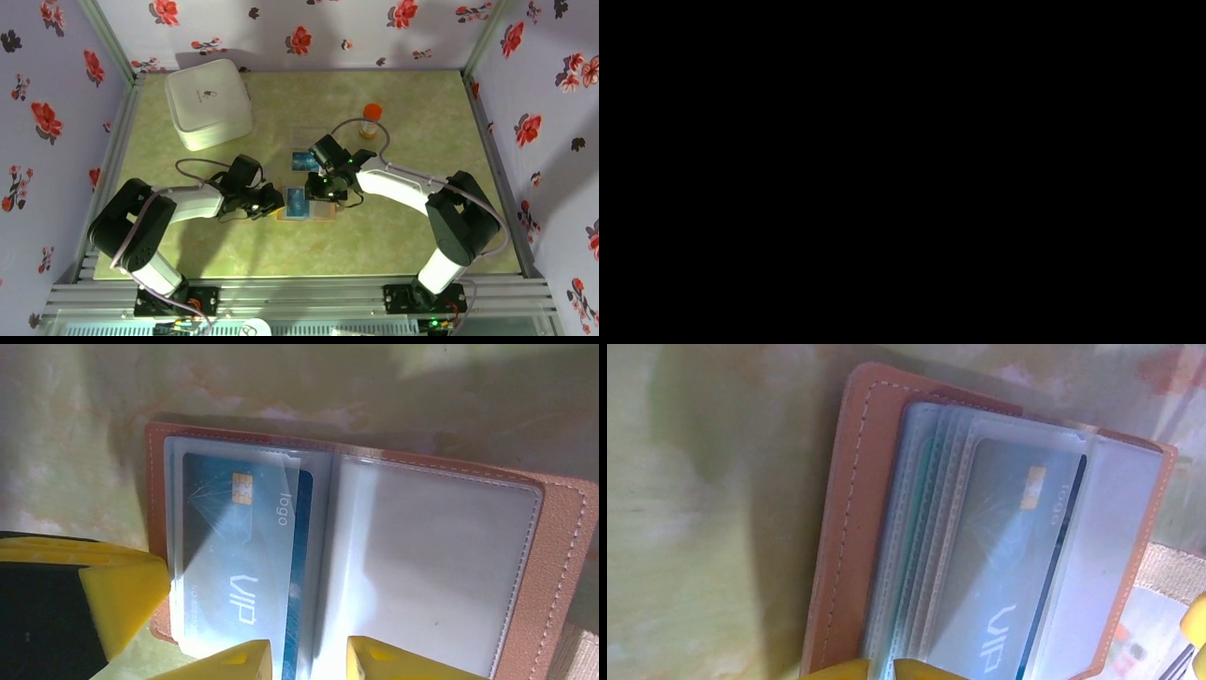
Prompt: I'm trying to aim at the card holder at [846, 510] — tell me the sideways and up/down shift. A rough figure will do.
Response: Left by 0.01 metres and up by 0.04 metres.

